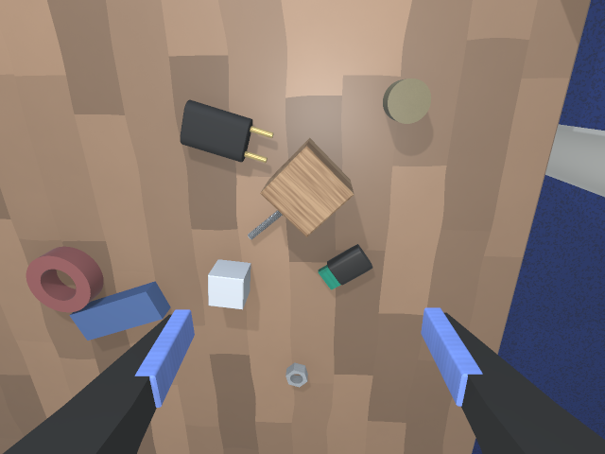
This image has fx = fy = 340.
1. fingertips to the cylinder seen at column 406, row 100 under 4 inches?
no
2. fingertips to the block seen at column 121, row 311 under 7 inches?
no
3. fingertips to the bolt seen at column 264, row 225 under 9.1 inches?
yes
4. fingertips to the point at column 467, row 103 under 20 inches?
yes
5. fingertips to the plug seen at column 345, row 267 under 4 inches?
no
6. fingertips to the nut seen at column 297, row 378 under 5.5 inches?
no
